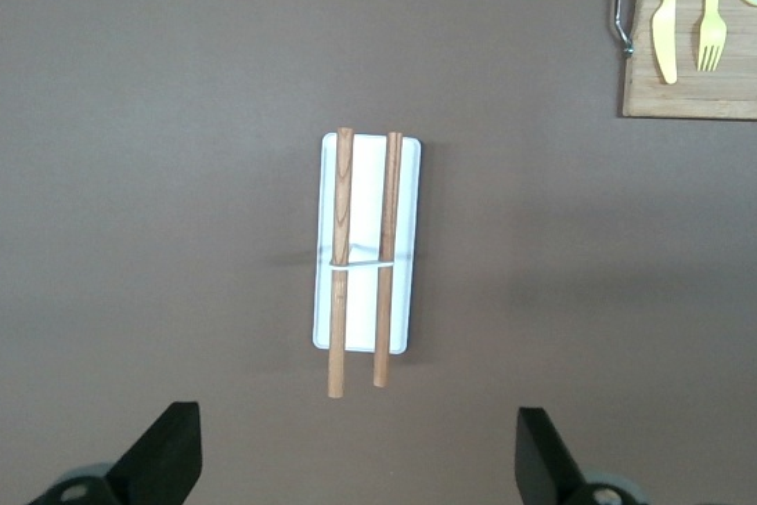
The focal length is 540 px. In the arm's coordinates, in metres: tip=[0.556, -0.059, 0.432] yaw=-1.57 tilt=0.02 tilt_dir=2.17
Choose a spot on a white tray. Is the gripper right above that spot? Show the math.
White tray: at (368, 155)
Spot straight below the gripper: (388, 261)
Offset right in the image: about -0.019 m
Offset up in the image: about 0.105 m
Image right, in the arm's axes = (cos(yaw), sin(yaw)) = (cos(-1.57), sin(-1.57)) = (0.001, -1.000)
Image up, in the arm's axes = (-sin(yaw), cos(yaw)) = (1.000, 0.001)
Move = offset right * image right + offset up * image up = -0.019 * (0.001, -1.000) + 0.105 * (1.000, 0.001) = (0.105, 0.019) m
Target = tip + move = (0.556, -0.059) + (0.105, 0.019) = (0.661, -0.040) m
Length of the move = sqrt(0.105^2 + 0.019^2) = 0.107 m
Lined up (within 0.02 m)? 0.107 >= 0.02, so no
